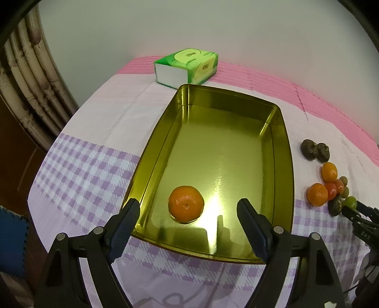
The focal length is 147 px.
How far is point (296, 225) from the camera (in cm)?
15.3
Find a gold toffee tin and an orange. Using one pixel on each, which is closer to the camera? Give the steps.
Gold toffee tin: at (287, 165), depth ~ 16.9 cm
Orange: at (186, 204), depth ~ 14.7 cm
Depths: 14.7 < 16.9
Closer to the camera: orange
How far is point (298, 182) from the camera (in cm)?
18.7
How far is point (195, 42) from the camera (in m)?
0.349
